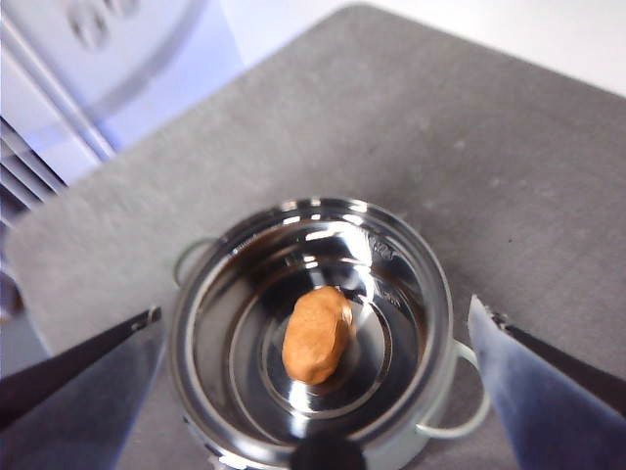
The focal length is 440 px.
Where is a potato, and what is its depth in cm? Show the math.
Location: (318, 327)
Opposite edges: (302, 381), (331, 287)
Size in the image = sqrt((331 - 302)**2 + (381 - 287)**2) = 98 px
Real size ~ 8.8 cm
Distance from the camera = focal length * real size / size in the image = 440 * 8.8 / 98 = 39.5 cm
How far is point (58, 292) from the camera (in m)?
0.602
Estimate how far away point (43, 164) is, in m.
1.332
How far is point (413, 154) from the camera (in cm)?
62.1
